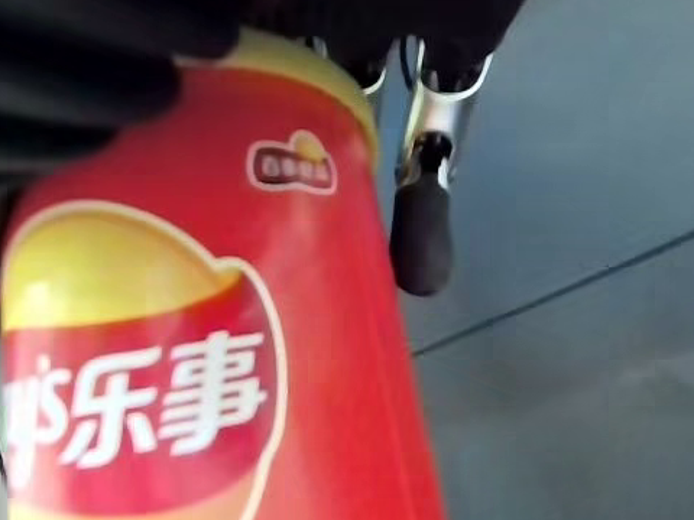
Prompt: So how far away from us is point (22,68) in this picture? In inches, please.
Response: Roughly 1.7 in.

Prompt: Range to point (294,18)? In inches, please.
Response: Roughly 2.7 in.

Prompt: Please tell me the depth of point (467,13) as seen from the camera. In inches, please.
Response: Roughly 2.9 in.

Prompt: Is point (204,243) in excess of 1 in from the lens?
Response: Yep.

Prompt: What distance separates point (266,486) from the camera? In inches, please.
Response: Roughly 2.2 in.

